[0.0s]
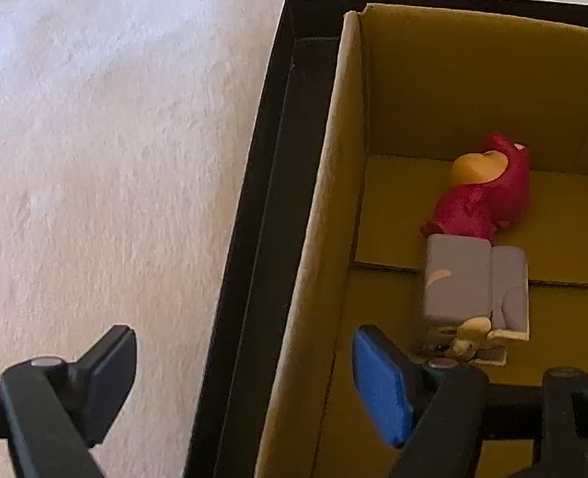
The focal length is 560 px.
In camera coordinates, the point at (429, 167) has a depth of 0.287m.
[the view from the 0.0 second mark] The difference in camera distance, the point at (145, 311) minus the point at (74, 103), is -0.099m.
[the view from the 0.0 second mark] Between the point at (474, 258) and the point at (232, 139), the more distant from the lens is the point at (232, 139).
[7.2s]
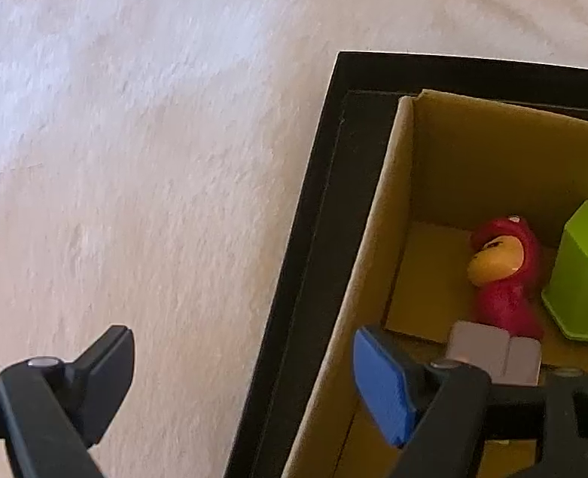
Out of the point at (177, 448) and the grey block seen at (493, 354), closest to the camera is the grey block seen at (493, 354).
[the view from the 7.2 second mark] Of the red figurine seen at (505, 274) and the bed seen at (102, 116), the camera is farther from the bed.
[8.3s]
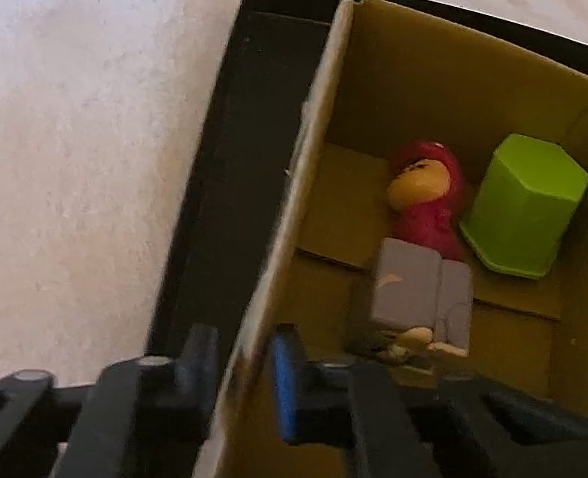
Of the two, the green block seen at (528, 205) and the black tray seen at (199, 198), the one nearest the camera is the green block.
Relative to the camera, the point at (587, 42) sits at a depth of 0.410m.
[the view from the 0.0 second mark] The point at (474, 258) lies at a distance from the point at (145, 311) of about 0.159m.
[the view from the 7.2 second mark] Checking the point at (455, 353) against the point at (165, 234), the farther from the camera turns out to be the point at (165, 234).
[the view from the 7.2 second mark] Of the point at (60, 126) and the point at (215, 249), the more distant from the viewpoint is the point at (60, 126).
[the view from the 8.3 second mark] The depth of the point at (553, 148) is 0.248m.
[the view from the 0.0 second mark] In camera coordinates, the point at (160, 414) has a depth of 0.243m.
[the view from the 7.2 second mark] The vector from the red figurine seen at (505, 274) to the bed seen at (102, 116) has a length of 0.322m.
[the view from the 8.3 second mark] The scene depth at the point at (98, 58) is 0.318m.
